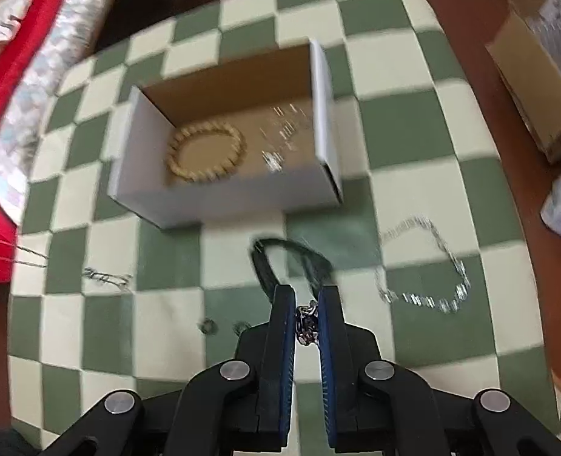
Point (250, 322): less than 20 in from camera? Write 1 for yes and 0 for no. 1
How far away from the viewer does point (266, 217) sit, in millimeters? 325
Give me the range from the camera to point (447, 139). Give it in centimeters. 29.6
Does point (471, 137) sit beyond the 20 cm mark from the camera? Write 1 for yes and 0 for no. 1
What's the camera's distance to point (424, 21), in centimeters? 34.3
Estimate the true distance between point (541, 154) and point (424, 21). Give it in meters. 0.550
